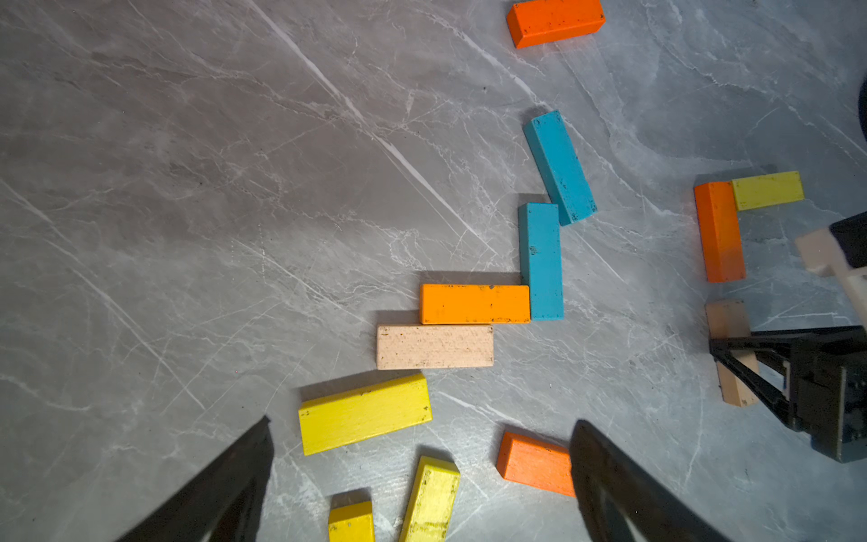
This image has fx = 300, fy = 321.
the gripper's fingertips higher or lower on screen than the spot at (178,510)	higher
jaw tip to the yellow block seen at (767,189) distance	41 cm
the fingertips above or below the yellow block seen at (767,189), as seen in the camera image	below
